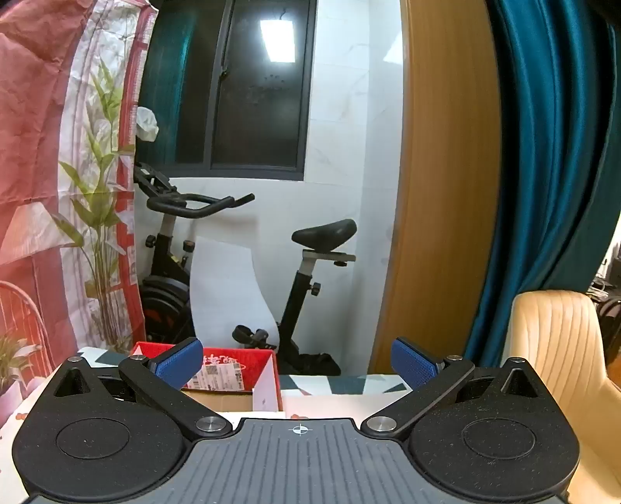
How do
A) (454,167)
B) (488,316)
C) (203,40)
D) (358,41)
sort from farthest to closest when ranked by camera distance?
(203,40), (358,41), (488,316), (454,167)

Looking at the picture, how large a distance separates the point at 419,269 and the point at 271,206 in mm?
788

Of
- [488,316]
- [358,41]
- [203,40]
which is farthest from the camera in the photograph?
[203,40]

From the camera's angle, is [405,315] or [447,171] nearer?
[447,171]

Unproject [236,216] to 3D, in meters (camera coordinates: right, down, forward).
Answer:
(-0.285, -0.261, 1.340)

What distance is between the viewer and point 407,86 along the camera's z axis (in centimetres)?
63.7

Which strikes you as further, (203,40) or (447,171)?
(203,40)

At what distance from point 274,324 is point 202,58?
1.524 meters

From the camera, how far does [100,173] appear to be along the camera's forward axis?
704 millimetres

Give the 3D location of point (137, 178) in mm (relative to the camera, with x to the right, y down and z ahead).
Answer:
(-589, -342, 919)

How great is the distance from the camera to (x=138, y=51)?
69.7cm

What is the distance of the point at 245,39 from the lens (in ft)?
4.009

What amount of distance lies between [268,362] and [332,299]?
34.78 inches

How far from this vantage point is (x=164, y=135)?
1408 mm

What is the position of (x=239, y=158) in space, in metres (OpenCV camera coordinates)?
(-0.294, -0.586, 1.408)

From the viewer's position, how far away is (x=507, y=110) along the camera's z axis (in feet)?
2.016

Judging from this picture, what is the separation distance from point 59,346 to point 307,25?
1847 millimetres

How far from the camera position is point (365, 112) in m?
1.189

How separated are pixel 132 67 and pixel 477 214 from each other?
122.9cm

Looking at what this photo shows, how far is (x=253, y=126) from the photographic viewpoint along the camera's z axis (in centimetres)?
136.3

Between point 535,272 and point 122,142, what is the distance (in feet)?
4.205

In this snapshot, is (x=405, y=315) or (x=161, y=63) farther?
(x=161, y=63)

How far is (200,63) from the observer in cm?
128.4
